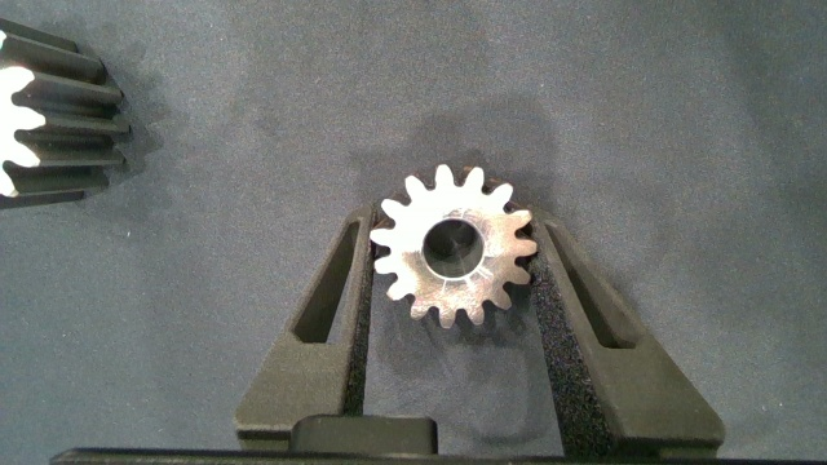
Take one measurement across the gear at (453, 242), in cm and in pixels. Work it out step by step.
True size: about 3.8 cm
Edge pixels: (443, 164), (462, 308)
Apparent size = sqrt((462 - 443)^2 + (308 - 164)^2) = 145 px
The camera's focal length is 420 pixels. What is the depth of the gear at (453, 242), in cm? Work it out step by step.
Distance = focal length * true size / apparent size = 420 * 3.8 / 145 = 11.0 cm
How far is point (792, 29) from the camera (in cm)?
11.4
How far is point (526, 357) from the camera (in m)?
0.132
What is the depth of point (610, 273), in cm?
12.7
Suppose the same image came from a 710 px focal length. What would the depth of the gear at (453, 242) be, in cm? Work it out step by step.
Distance = focal length * true size / apparent size = 710 * 3.8 / 145 = 18.6 cm
